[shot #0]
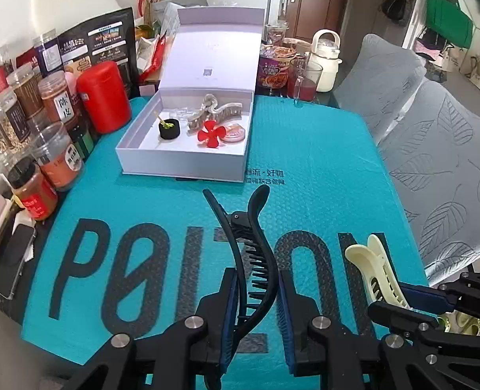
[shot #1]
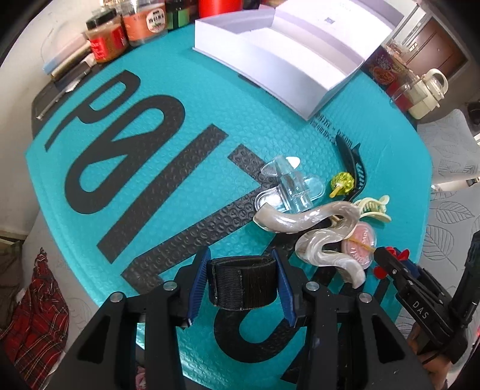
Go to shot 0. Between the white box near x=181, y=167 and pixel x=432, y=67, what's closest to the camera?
The white box near x=181, y=167 sits closer.
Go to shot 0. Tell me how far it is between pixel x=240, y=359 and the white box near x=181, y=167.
The distance is about 29.3 cm.
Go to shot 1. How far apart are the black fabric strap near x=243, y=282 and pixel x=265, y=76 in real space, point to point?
It's about 22.8 cm.
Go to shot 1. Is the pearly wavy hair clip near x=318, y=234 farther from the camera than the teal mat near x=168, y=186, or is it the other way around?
The teal mat is the more distant one.
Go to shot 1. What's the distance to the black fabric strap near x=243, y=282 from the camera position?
The depth is 9.0 cm.
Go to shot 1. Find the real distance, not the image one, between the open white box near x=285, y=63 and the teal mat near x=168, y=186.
roughly 18.4 cm
